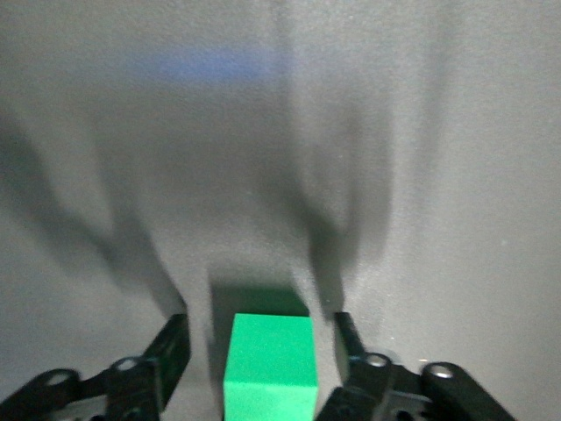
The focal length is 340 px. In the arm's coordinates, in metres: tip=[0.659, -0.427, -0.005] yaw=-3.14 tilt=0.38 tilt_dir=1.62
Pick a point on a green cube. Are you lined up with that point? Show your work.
Green cube: pixel (270, 367)
Spot straight below the gripper: (261, 342)
Gap right in the image ≈ 0.005 m
Gap up in the image ≈ 0.026 m, ignoring height (the point only appears below the landing spot because of the viewpoint)
Image right, in the arm's axes = (cos(yaw), sin(yaw)) = (cos(-3.14), sin(-3.14)) = (-1.000, -0.002)
Image up, in the arm's axes = (-sin(yaw), cos(yaw)) = (0.002, -1.000)
Move = gap right × image right + gap up × image up = 0.005 × (-1.000, -0.002) + 0.026 × (0.002, -1.000) = (-0.005, -0.026) m
New position = tip + move = (0.659, -0.427) + (-0.005, -0.026) = (0.654, -0.453) m
Length of the move = √((-0.005)² + (-0.026)²) = 0.026 m
Lined up (within 0.02 m)? 0.026 ≥ 0.02, so no
